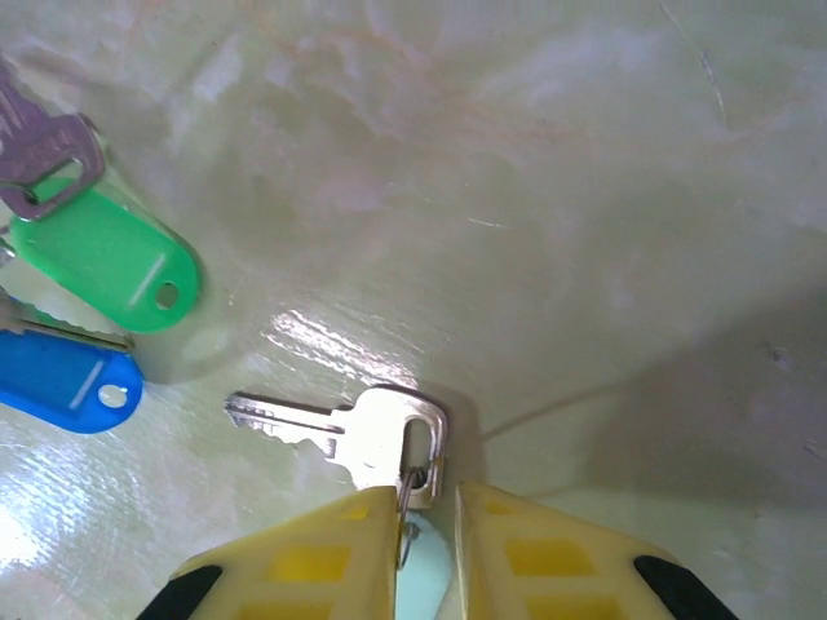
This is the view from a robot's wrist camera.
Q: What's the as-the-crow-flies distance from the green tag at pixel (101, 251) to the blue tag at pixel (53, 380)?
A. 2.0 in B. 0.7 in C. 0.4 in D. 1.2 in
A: D.
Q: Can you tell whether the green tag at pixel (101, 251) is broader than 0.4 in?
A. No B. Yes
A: B.
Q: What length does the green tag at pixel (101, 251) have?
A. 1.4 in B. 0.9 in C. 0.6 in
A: A.
